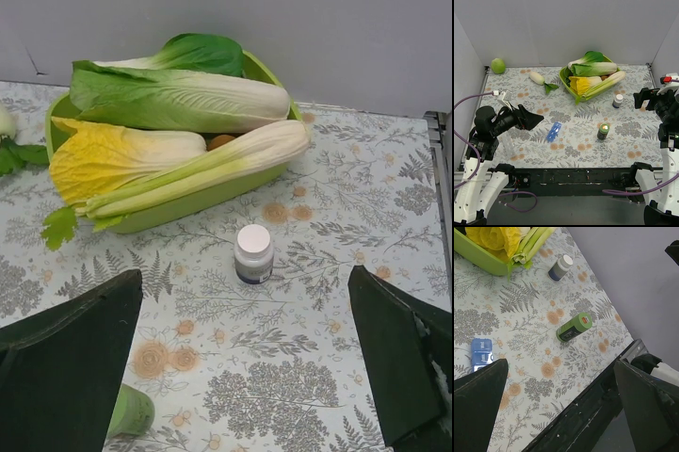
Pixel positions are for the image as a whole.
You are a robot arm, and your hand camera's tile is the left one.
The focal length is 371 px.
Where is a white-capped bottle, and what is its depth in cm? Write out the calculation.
Location: (254, 254)
Edges: (233, 254), (273, 254)
Size in the image = 273 − 233 = 40 px
Actual size ≈ 4.8 cm
Distance = focal length × actual size / size in the image = 371 × 4.8 / 40 = 44.5 cm
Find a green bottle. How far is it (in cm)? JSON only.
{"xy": [131, 409], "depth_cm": 33.7}
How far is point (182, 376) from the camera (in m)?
0.439
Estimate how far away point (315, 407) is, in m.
0.420
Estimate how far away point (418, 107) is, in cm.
65.7
